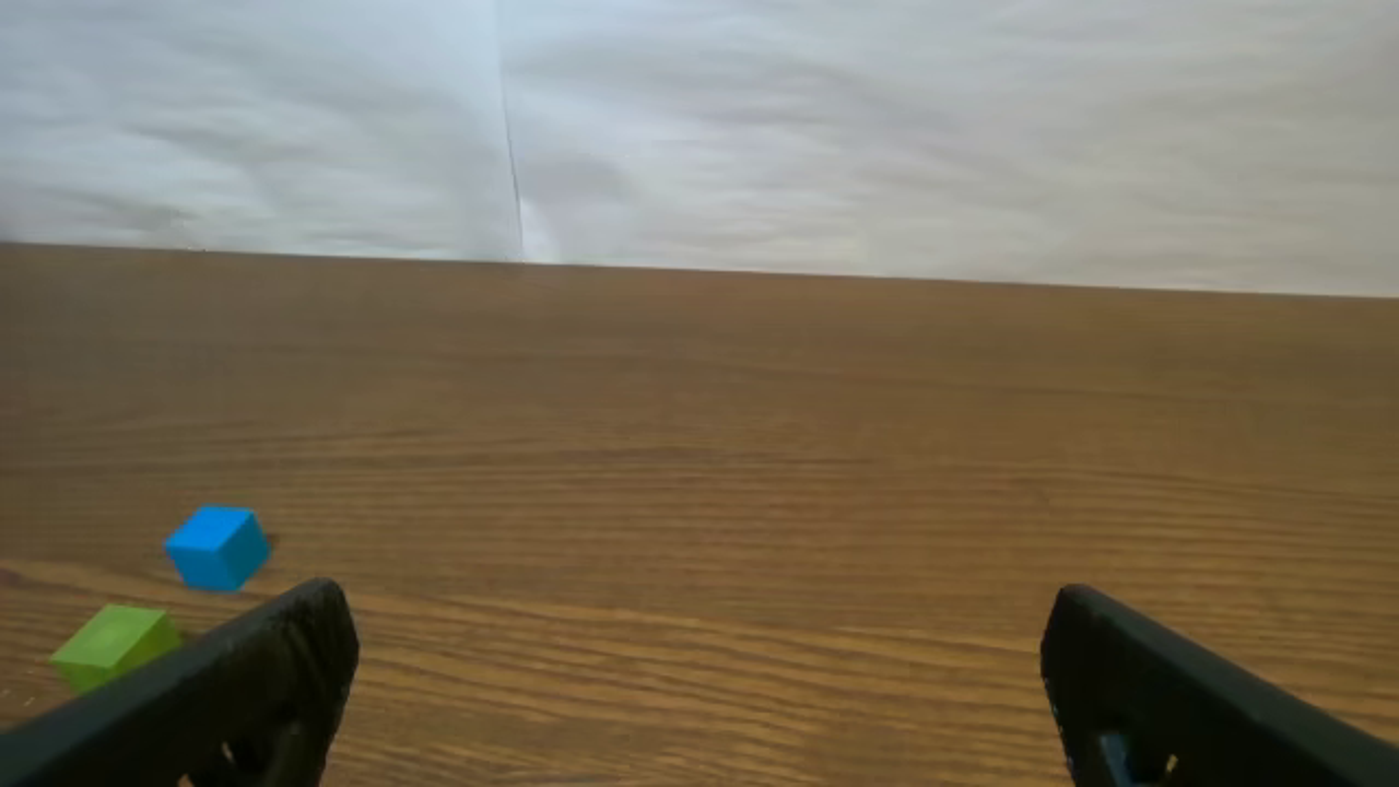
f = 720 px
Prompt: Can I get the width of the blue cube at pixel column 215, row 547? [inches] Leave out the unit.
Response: 1.6

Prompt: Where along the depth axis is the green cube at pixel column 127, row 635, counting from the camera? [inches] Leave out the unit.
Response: 10.7

